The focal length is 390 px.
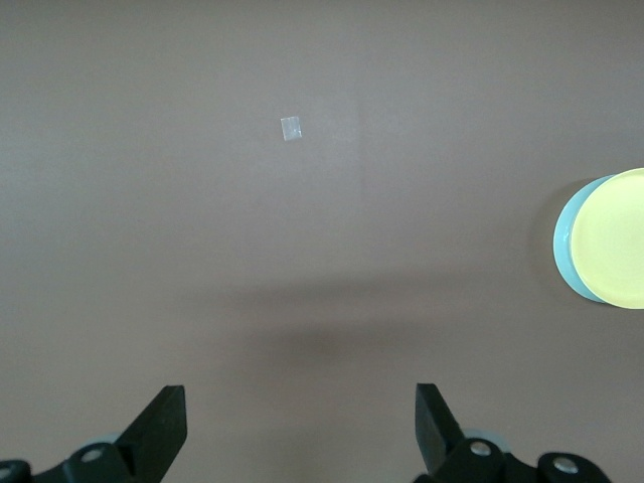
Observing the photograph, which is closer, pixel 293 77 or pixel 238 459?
pixel 293 77

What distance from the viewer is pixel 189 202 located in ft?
1.797

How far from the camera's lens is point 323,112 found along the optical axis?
528 mm

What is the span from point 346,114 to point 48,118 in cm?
41.4

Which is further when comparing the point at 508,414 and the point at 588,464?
the point at 508,414

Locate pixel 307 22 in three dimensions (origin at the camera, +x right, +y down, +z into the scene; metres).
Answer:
(-0.024, -0.296, 0.514)

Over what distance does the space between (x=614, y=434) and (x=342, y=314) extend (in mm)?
443

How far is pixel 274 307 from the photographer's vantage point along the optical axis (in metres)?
0.563

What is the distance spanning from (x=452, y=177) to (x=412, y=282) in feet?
0.510

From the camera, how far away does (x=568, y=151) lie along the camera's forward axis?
0.527 metres

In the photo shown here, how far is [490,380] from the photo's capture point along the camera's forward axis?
0.569m

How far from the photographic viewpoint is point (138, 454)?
0.374 feet

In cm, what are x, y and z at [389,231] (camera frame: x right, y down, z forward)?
(9.0, -1.9, 54.6)

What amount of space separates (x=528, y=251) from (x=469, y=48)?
0.287 metres

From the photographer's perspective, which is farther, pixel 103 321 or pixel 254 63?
pixel 103 321

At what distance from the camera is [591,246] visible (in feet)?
1.686

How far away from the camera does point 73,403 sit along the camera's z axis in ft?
1.934
